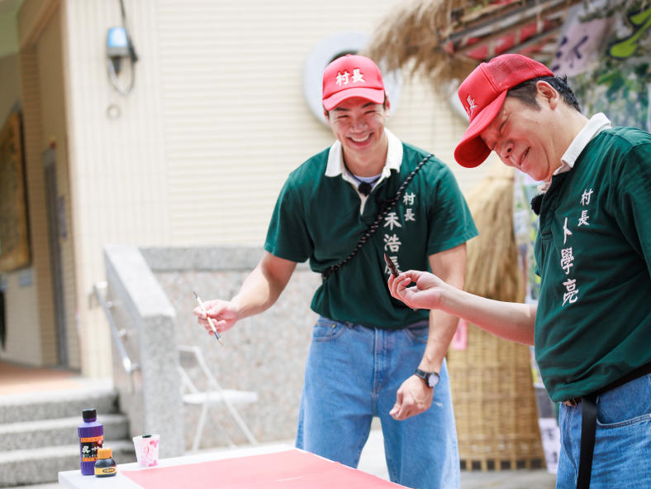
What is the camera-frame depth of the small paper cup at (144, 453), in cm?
305.5
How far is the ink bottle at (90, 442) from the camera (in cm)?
301.2
